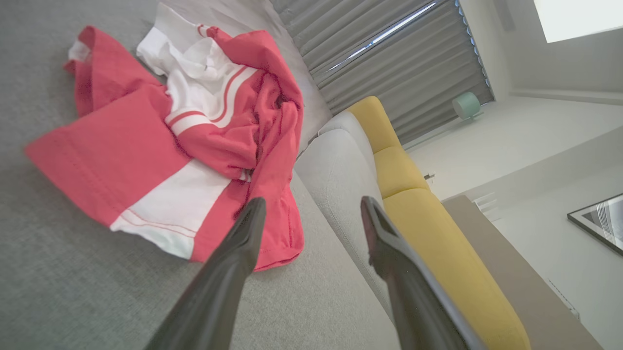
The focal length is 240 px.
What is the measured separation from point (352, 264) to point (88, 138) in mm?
453

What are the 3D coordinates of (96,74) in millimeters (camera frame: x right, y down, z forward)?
(-134, -69, 142)

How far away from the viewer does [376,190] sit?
1.426m

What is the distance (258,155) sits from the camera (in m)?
0.218

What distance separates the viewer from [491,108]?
9.734 ft

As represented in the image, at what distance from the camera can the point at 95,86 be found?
141mm

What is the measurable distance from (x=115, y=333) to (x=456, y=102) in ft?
11.493

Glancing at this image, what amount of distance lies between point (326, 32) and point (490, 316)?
139.00 inches

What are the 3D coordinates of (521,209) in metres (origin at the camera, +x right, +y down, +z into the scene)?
(1.551, 0.176, 1.710)

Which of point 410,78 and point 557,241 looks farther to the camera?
point 410,78

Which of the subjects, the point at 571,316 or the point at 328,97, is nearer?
the point at 571,316

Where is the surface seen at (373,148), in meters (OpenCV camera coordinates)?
(0.716, -0.434, 2.781)

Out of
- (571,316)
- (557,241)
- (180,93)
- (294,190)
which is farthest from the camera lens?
(557,241)

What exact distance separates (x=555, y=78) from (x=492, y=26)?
3.374 ft

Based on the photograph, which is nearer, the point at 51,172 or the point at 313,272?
the point at 51,172

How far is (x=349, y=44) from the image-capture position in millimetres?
3207

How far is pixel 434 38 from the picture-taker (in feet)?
9.897

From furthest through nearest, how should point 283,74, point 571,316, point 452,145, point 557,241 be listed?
point 452,145
point 557,241
point 571,316
point 283,74

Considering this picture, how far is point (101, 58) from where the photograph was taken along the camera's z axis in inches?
5.83

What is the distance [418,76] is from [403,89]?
0.251m

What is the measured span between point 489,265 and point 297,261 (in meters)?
1.359

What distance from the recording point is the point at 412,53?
10.234 feet

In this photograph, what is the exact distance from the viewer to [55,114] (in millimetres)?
137
